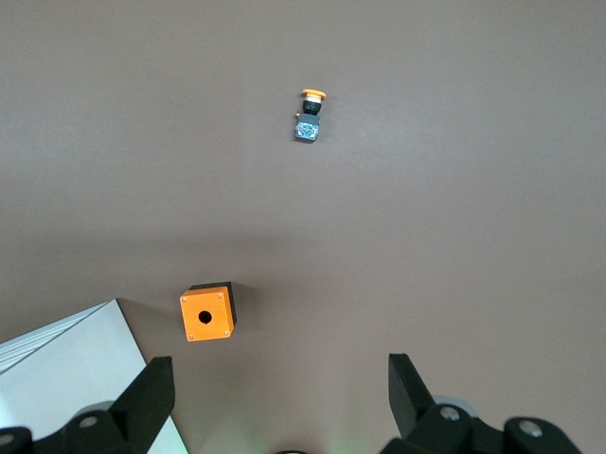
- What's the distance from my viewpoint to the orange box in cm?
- 59cm
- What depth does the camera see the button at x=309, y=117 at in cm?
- 58cm
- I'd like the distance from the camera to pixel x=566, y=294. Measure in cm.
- 64cm
